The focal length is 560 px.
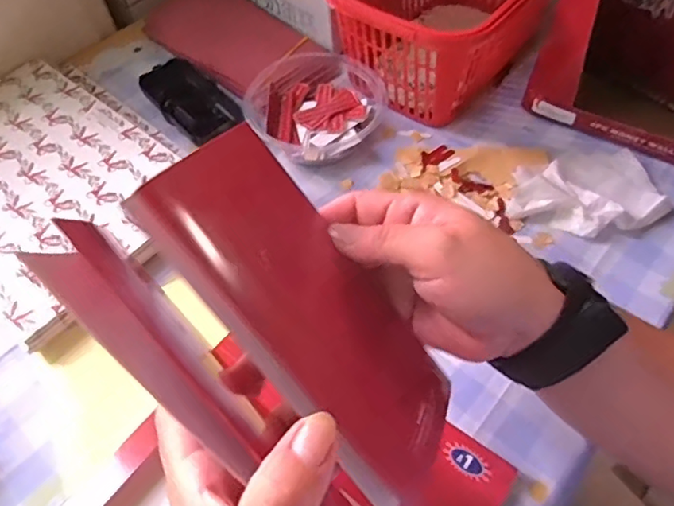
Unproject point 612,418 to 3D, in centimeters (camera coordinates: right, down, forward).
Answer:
(13.9, 8.2, 29.1)

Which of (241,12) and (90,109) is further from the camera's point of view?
(241,12)

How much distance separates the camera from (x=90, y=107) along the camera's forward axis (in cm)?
48.9

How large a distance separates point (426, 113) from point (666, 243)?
0.210 metres

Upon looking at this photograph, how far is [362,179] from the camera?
466 mm

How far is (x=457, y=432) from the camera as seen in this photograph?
34.6cm

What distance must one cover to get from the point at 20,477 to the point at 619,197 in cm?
45.8

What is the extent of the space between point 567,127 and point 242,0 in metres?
0.346

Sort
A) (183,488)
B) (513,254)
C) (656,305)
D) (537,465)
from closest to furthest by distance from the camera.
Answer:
(183,488), (513,254), (537,465), (656,305)

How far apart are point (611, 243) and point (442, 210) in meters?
0.207

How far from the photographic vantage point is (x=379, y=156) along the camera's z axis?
477 mm

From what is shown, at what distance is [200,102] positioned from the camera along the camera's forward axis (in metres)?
0.499

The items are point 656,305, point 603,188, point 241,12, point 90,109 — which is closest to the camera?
point 656,305

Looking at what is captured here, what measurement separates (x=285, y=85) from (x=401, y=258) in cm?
27.7

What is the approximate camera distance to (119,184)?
0.441 m

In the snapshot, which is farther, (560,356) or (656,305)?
(656,305)

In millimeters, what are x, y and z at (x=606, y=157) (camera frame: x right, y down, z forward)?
(222, -80, 459)

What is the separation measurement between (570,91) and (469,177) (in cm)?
10.6

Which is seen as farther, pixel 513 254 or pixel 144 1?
pixel 144 1

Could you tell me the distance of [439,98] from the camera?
0.461 m

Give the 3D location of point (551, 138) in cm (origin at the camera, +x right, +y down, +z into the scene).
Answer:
(18.5, -9.9, 47.7)

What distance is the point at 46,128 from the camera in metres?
0.478

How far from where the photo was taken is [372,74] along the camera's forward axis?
1.565 ft
